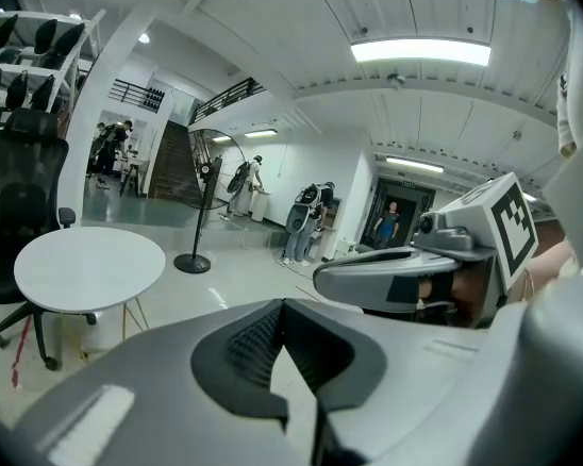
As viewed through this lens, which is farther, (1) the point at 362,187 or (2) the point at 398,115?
(1) the point at 362,187

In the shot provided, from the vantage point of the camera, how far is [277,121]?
3.55 metres

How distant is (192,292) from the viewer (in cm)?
119.9

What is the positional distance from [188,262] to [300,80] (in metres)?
3.00

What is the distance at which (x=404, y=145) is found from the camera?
2.77 meters

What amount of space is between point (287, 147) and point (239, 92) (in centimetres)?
232.2

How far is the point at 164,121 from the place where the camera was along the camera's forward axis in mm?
2283

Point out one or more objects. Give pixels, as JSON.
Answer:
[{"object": "black office chair", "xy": [22, 196]}]

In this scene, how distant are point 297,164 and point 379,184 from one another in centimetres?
319.0

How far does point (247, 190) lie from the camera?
3.65m

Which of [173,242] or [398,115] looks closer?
[173,242]

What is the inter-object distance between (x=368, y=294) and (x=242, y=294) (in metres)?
1.55

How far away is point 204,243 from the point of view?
6.701 feet

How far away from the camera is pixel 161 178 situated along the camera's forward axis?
2.71 metres

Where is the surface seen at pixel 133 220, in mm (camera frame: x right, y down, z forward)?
(-1793, -109, 1348)

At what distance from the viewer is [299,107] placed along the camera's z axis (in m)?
2.38

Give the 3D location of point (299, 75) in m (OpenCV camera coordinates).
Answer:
(0.152, -2.343, 1.750)

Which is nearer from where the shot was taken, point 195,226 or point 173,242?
point 173,242
